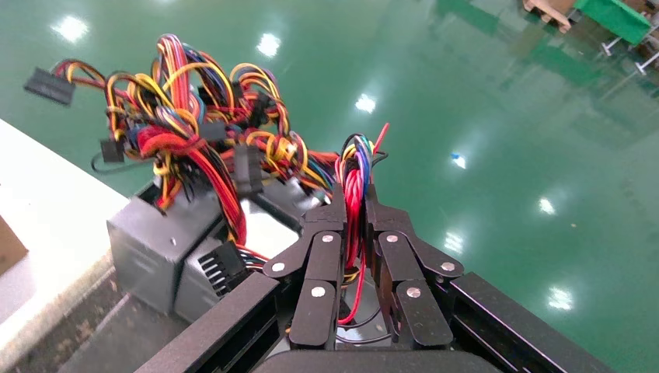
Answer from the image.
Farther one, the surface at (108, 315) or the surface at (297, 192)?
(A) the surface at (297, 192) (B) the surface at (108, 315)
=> (B)
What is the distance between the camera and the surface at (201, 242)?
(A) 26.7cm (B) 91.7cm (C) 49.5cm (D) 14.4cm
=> (A)
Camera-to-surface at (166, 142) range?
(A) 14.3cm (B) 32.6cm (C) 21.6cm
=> (C)
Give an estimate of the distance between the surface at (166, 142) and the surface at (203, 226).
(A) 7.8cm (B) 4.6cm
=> (A)
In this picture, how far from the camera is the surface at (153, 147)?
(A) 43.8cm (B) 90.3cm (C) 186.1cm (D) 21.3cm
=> (D)
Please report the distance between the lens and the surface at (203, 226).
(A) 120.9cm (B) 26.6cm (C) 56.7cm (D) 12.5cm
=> (B)
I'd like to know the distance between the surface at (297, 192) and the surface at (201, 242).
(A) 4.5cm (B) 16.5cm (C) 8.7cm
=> (C)
